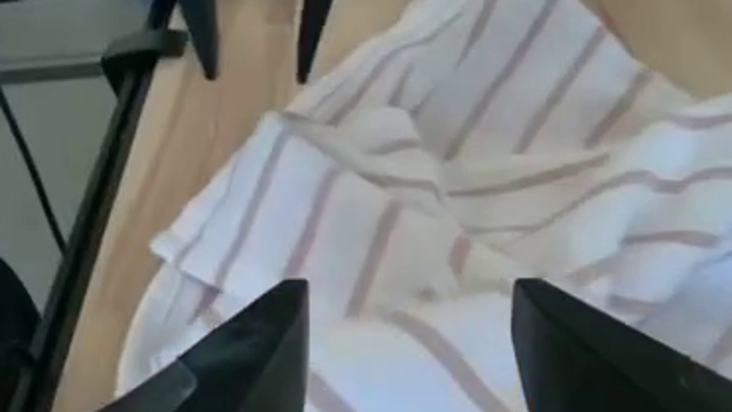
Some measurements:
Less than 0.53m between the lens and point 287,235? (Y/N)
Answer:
Y
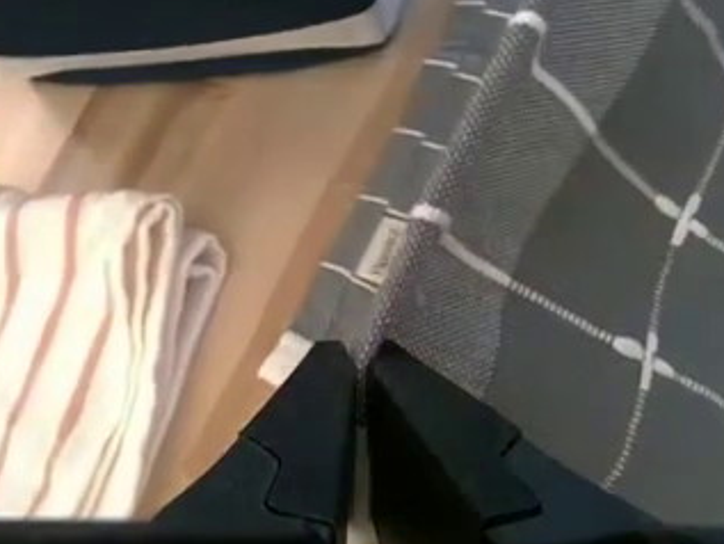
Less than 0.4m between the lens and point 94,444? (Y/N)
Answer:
Y
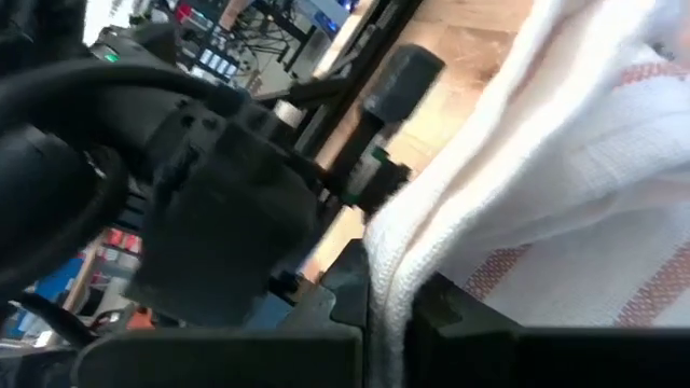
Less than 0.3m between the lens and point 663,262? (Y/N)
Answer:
Y
